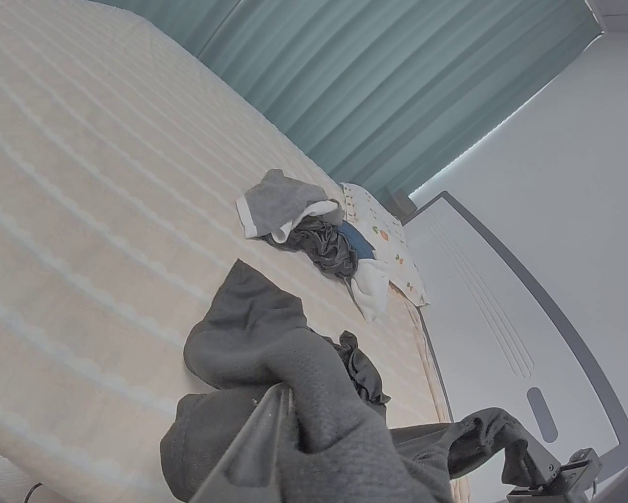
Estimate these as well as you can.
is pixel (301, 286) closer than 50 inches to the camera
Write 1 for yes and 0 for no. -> 1
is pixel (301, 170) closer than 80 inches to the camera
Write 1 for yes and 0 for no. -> 1
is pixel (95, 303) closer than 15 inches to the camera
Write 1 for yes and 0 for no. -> 1
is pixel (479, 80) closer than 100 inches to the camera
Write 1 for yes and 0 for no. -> 1
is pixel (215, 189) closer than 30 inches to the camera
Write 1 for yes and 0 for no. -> 1
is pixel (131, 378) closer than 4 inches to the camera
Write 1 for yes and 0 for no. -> 0
